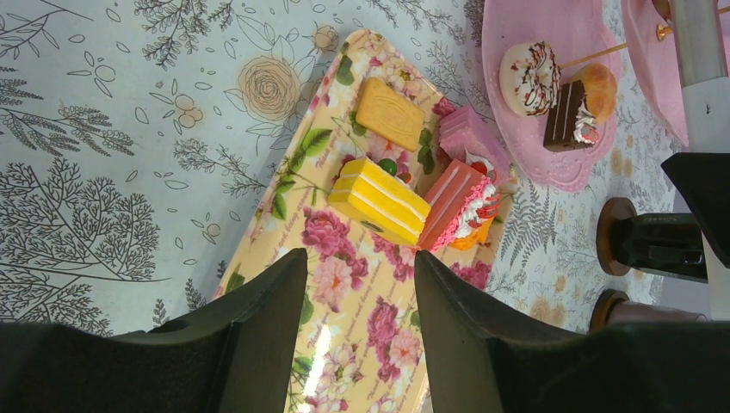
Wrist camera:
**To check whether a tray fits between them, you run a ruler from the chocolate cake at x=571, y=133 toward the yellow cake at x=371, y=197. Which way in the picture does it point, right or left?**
left

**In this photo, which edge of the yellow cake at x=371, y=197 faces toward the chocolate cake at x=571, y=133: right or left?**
right

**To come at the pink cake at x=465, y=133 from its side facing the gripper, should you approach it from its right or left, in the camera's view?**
left

